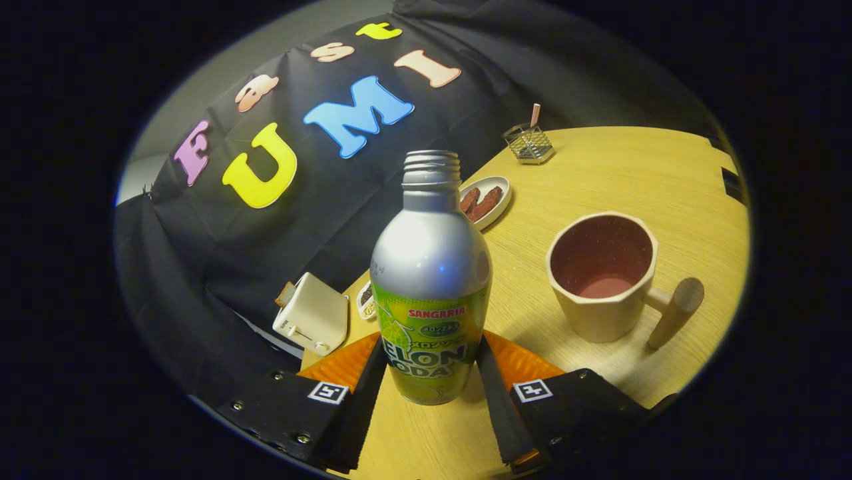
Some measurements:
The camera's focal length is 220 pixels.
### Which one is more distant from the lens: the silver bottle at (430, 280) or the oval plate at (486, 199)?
oval plate

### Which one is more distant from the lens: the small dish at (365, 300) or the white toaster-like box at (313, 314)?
small dish

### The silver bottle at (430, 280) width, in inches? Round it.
2

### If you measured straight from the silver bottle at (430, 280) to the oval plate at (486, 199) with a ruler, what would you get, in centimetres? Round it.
41

